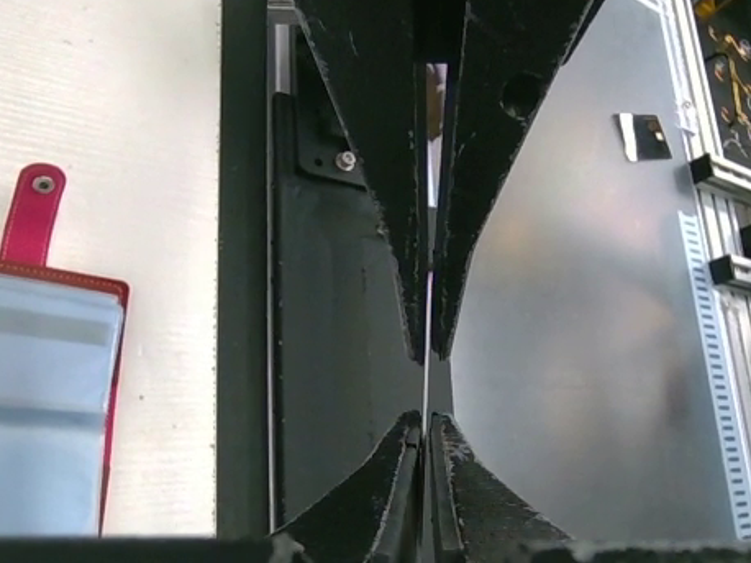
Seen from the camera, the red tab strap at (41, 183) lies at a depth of 32.3 cm.
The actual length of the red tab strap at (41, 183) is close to 5.0 cm.
